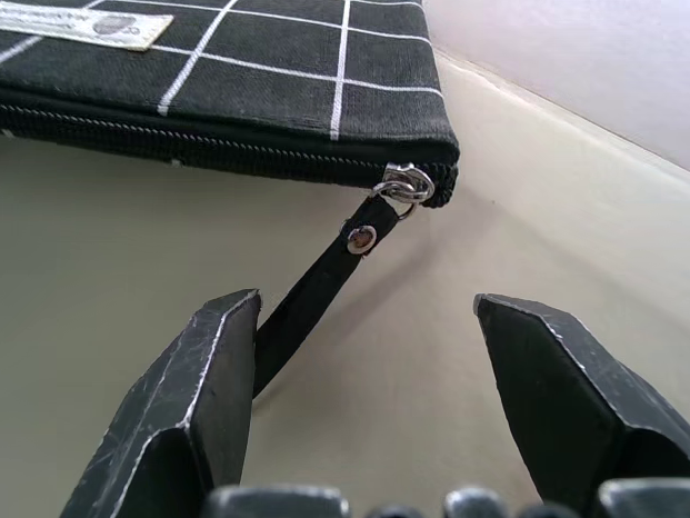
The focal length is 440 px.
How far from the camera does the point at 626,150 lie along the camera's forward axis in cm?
15.8

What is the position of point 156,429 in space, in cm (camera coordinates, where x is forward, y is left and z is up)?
(5.6, 2.4, -2.2)

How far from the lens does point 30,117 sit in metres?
0.100

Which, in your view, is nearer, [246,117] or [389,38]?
[246,117]

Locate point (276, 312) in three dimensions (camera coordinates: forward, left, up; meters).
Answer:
(0.103, 0.016, -0.013)

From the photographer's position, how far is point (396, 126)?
0.108 m

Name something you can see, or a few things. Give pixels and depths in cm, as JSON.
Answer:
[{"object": "small white label", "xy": [96, 27], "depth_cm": 12.4}, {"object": "black strap", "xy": [318, 282], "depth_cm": 10.5}]

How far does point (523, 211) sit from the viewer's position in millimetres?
143

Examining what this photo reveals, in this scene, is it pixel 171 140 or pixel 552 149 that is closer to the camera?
pixel 171 140

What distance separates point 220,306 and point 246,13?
11.9 cm

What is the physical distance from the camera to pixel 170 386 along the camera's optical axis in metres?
0.061

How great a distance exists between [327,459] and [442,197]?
0.069 meters

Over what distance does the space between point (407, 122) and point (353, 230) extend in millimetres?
31

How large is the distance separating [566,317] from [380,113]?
66mm

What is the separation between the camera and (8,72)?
10.3cm

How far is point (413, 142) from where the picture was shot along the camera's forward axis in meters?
0.105

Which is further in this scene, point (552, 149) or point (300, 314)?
point (552, 149)

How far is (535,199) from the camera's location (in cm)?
14.6
